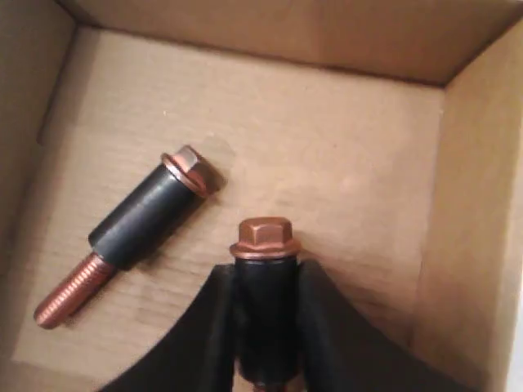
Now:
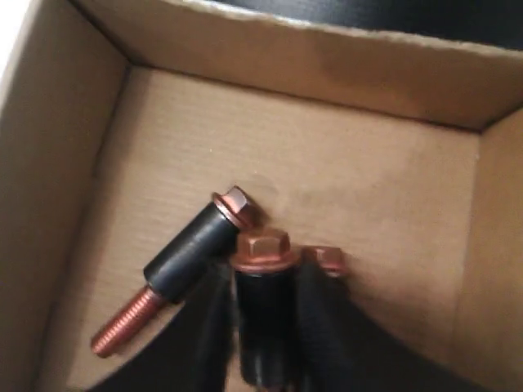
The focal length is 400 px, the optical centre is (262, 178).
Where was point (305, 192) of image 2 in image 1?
[263, 153]
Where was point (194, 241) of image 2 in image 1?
[143, 204]
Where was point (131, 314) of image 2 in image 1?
[76, 282]
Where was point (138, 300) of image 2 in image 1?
[84, 268]
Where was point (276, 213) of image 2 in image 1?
[232, 175]
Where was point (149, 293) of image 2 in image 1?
[96, 260]
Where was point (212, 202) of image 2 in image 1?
[162, 163]
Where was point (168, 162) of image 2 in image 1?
[119, 127]
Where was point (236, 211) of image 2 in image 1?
[186, 170]
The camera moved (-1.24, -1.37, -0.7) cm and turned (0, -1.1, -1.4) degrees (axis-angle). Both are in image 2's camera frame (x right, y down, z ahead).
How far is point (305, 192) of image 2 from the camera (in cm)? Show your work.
In image 1: (263, 153)
Lens distortion: small
Corrected for the turn = (263, 153) rotated by (0, 1.1, 1.4) degrees = (271, 153)
Parallax in y = 153 - 192 = -39 px
Pixels from centre = 153 - 178 = -25 px
Depth = (focal length * move down - pixels from centre * move ahead) / parallax = (400 * (-1.37) - (-25) * (-0.7)) / (-39) = (-548 - 17.5) / (-39) = -565.5 / (-39) = 14.5 cm
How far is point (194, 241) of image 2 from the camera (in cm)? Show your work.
In image 1: (143, 204)
Lens distortion: small
Corrected for the turn = (143, 204) rotated by (0, 1.1, 1.4) degrees = (151, 201)
Parallax in x = 151 - 194 = -43 px
Pixels from centre = 151 - 262 = -111 px
Depth = (focal length * move right - pixels from centre * move ahead) / parallax = (400 * (-1.24) - (-111) * (-0.7)) / (-43) = (-496 - 77.7) / (-43) = -573.7 / (-43) = 13.3 cm
